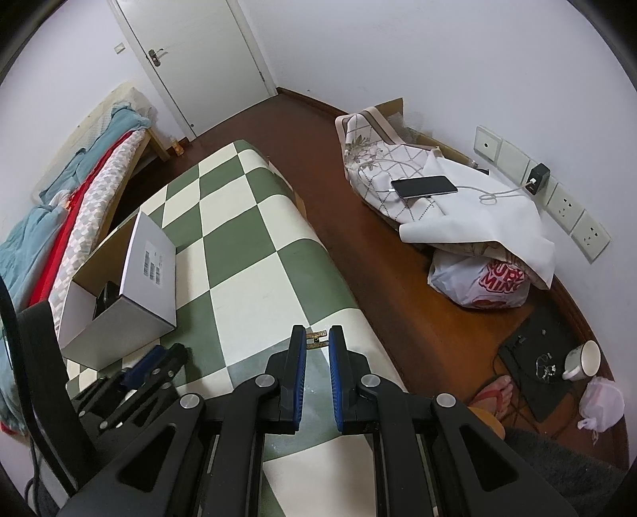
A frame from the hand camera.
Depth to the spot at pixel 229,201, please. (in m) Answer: 0.284 m
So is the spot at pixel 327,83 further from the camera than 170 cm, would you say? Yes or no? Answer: no
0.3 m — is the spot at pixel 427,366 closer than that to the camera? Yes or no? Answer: no
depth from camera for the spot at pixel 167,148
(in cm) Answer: 175.8 cm
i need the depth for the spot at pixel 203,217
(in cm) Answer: 28.5 cm
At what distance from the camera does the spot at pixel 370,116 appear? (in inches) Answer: 23.0 in
